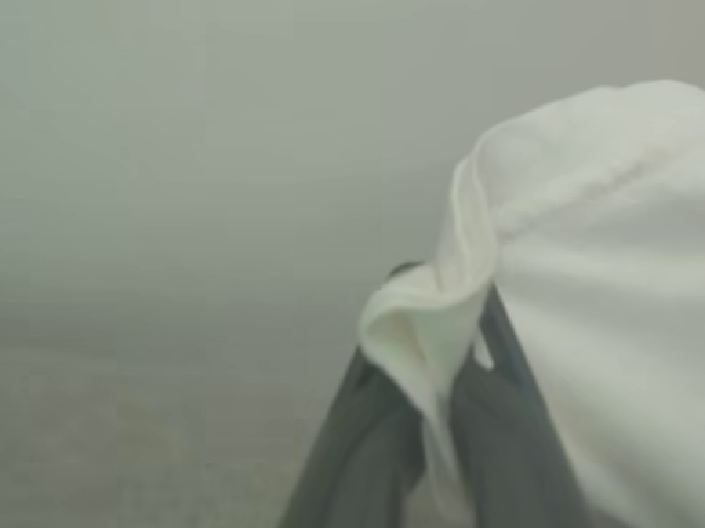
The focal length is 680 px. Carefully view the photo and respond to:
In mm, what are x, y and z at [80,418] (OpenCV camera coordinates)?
(-75, 43, 207)

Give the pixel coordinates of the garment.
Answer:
[690, 338]

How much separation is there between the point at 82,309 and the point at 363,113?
0.657 ft

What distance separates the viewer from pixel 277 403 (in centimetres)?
22.0

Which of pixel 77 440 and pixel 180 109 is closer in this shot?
pixel 77 440

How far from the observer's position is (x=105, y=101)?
12.71 inches

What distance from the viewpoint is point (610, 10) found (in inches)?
10.48

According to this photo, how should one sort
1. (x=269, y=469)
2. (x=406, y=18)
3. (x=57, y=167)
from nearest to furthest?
(x=269, y=469) → (x=406, y=18) → (x=57, y=167)

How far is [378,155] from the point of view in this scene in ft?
1.041

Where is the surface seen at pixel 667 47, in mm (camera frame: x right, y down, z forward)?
(134, -93, 270)

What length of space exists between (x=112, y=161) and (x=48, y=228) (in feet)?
0.186

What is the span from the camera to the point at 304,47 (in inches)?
11.61

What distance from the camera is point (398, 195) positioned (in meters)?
0.327

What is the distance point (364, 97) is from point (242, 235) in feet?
0.322

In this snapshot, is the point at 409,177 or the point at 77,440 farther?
the point at 409,177

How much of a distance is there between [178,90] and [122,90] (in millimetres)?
25

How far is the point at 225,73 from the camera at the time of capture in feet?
1.006

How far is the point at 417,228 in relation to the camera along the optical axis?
0.337 metres
